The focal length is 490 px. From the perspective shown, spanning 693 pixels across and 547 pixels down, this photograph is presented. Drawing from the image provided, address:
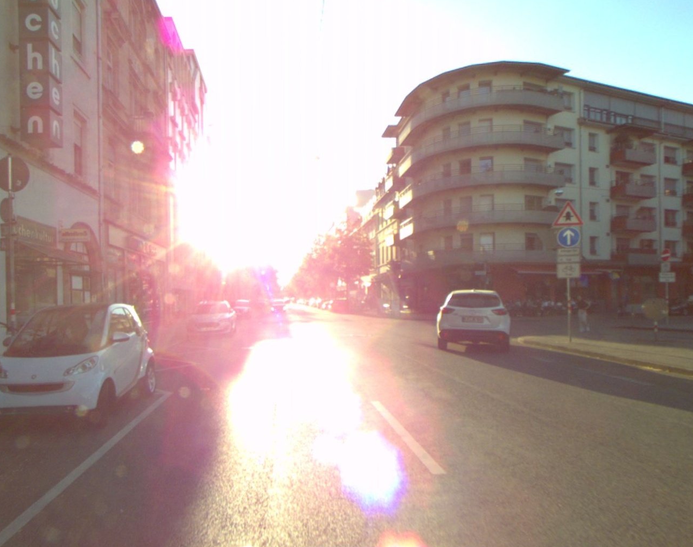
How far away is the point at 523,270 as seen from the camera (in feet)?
121

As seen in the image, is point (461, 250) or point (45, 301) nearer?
point (45, 301)

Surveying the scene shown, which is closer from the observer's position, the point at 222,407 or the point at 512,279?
the point at 222,407

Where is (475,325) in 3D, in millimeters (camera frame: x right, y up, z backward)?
(3145, -1360, -13125)

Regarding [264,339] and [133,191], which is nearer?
[264,339]

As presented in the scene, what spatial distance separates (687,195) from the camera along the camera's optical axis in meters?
49.8

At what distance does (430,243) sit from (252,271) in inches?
1641

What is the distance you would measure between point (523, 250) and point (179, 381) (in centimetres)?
3181

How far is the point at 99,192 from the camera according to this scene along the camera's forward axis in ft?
54.6

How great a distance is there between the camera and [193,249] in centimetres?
3472

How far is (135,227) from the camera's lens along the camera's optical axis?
2084 centimetres

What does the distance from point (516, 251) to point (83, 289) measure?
1175 inches

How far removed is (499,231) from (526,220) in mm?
1927

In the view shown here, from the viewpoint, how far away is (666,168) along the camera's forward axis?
4867cm

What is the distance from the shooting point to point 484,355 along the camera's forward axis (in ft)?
45.0

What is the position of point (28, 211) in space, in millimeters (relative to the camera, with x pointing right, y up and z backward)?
(-8215, 1615, -11649)

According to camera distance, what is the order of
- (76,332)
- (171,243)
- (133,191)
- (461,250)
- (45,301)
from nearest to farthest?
(76,332) → (45,301) → (133,191) → (171,243) → (461,250)

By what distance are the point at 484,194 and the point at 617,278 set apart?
13.4 metres

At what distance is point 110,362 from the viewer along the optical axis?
5942 mm

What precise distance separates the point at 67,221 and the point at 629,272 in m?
44.9

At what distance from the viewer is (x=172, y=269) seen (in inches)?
1088

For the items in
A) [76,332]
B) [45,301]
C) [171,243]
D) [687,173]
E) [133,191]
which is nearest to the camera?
[76,332]

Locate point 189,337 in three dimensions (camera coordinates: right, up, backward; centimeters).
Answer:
(-622, -251, -1828)
